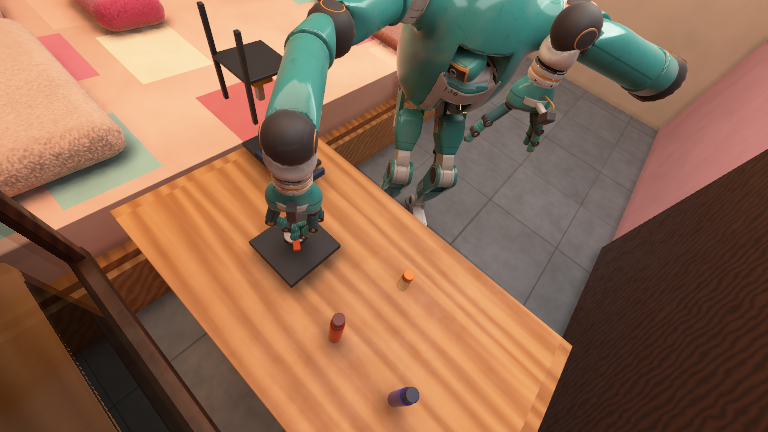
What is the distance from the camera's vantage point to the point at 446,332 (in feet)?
2.113

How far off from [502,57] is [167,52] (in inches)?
55.84

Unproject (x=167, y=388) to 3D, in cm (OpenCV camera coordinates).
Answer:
(-36.6, 29.2, 50.2)

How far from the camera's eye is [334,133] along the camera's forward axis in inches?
59.14

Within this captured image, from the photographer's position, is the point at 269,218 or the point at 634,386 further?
the point at 634,386

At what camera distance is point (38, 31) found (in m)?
1.248

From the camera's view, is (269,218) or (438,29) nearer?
(269,218)

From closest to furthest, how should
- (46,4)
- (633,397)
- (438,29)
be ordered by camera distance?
(438,29) < (633,397) < (46,4)

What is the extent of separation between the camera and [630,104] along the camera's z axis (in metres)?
2.832

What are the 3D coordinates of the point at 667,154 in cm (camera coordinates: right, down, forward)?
(206.8, -44.9, 216.8)

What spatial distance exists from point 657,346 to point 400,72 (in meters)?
1.188

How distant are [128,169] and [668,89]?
1452 millimetres

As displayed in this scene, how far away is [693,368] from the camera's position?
2.509 feet

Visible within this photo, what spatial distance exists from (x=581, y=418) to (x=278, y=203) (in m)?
1.165

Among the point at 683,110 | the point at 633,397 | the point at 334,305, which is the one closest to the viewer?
the point at 334,305

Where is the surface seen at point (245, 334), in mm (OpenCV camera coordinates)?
(-265, 227, 569)

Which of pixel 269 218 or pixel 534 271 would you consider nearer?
pixel 269 218

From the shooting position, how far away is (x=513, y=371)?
62.5 cm

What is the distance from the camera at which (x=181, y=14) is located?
4.971 ft

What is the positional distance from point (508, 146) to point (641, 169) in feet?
3.821

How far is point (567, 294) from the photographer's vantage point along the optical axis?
5.282 ft

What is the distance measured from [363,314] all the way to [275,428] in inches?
30.75

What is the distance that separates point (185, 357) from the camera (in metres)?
1.131
